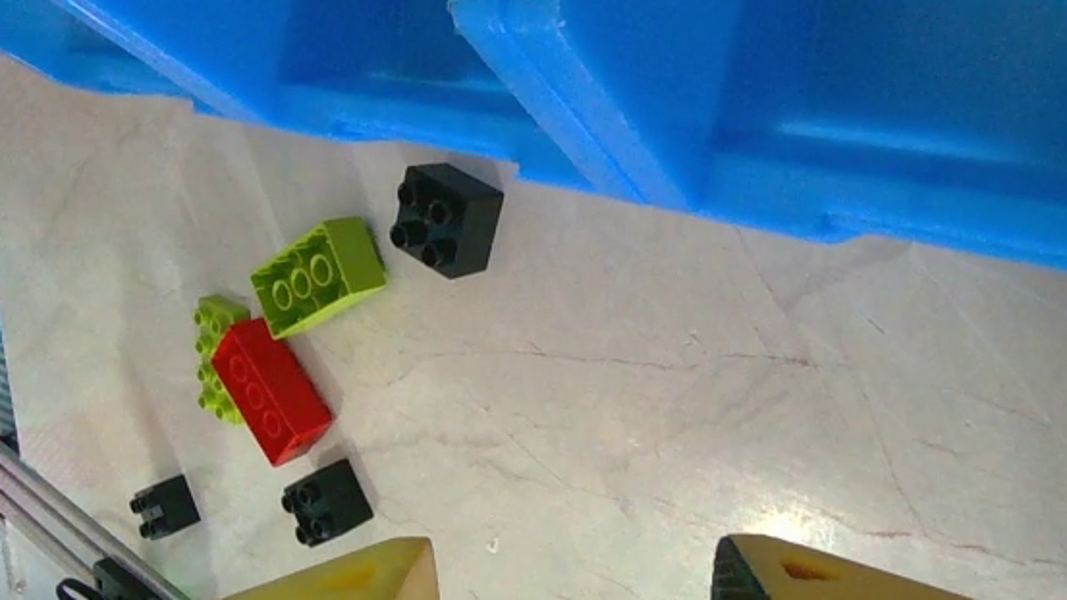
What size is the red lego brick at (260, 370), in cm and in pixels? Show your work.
True span ≈ 6.6 cm
Edge pixels: (234, 327), (306, 447)
Span in the image = sqrt((306 - 234)^2 + (447 - 327)^2) = 140 px
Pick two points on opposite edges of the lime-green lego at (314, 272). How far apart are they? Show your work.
True span ≈ 3.5 cm
Edge pixels: (297, 242), (338, 312)
Span in the image = sqrt((338 - 297)^2 + (312 - 242)^2) = 81 px
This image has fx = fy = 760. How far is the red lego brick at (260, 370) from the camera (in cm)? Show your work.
Depth = focal length * true span / span in the image = 760 * 6.6 / 140 = 35.8 cm
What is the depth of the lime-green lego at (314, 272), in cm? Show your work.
Depth = focal length * true span / span in the image = 760 * 3.5 / 81 = 32.8 cm
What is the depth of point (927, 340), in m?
0.198
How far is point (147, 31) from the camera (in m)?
0.209
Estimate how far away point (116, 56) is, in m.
0.311
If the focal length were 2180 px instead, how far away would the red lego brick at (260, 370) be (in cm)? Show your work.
Depth = focal length * true span / span in the image = 2180 * 6.6 / 140 = 102.8 cm
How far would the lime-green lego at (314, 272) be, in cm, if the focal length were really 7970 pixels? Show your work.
Depth = focal length * true span / span in the image = 7970 * 3.5 / 81 = 344.4 cm
